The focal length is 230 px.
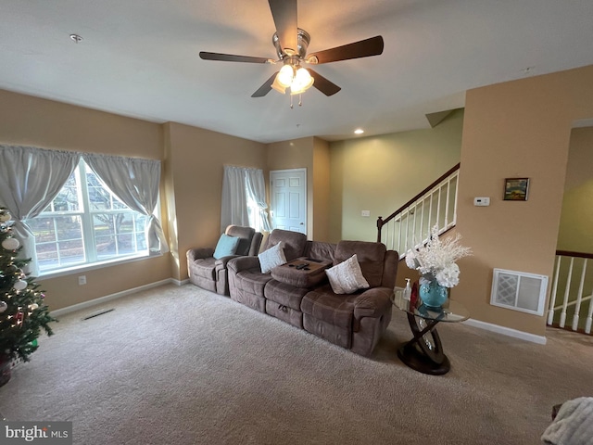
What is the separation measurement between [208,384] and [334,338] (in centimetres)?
123

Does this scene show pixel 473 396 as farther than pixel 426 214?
No

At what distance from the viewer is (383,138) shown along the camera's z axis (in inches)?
181

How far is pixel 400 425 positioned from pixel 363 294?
1041mm

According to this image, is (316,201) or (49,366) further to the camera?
(316,201)

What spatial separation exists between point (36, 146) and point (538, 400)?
5.54 metres

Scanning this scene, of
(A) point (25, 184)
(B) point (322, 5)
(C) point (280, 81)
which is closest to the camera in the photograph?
(B) point (322, 5)

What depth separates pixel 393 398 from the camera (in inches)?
71.2

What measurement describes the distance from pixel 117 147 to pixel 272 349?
11.6 feet

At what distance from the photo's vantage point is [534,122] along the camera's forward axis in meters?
2.38

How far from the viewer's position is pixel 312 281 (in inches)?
107

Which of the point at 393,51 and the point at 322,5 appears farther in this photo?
the point at 393,51

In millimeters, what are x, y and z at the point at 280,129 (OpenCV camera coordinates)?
(-296, -1702, 4266)

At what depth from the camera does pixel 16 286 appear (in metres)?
1.97

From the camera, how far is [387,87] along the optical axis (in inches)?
101

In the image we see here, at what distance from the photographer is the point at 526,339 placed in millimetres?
2539

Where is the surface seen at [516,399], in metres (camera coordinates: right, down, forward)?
(1.69, 1.36, 1.80)

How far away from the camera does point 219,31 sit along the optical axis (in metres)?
1.72

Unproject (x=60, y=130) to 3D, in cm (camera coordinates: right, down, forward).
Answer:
(-297, -116, 294)

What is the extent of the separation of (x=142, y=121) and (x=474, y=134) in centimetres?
461

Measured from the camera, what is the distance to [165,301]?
11.2 ft

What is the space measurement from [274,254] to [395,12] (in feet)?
9.00

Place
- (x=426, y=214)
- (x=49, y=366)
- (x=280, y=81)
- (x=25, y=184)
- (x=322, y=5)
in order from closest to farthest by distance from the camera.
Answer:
1. (x=322, y=5)
2. (x=280, y=81)
3. (x=49, y=366)
4. (x=25, y=184)
5. (x=426, y=214)
